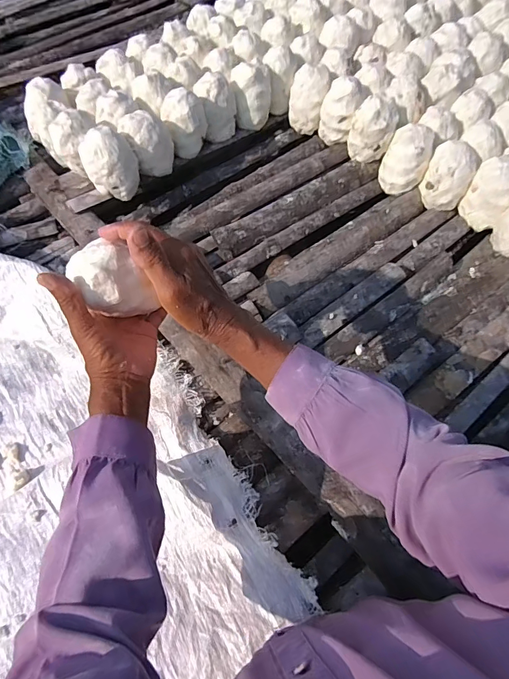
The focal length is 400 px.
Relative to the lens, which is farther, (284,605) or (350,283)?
(350,283)

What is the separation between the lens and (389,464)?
341 millimetres

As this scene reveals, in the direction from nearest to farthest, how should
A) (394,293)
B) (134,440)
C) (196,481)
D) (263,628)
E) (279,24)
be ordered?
(134,440) → (263,628) → (196,481) → (394,293) → (279,24)

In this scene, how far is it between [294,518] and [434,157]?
0.650 metres

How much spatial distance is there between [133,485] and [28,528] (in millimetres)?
243

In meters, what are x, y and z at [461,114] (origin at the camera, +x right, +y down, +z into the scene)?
(0.378, -0.412, 0.787)

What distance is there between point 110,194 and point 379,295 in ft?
1.573

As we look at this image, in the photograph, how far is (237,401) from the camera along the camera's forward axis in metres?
0.533

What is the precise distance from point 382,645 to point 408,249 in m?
0.639

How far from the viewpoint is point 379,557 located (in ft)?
1.444

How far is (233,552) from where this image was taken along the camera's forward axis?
463 mm

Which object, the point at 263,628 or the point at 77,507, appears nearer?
the point at 77,507

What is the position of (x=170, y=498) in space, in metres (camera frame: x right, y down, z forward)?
(-0.106, 0.198, 0.484)

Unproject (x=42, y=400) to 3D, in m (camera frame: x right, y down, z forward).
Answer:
(-0.312, 0.090, 0.564)

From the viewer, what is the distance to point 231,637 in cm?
40.9

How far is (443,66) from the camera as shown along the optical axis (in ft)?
2.528

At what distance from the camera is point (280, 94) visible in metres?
0.814

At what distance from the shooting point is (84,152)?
25.49 inches

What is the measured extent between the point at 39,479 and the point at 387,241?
0.661 meters

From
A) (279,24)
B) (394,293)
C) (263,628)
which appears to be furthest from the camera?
(279,24)

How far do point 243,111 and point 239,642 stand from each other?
843 mm

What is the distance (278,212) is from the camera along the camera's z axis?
0.736 m
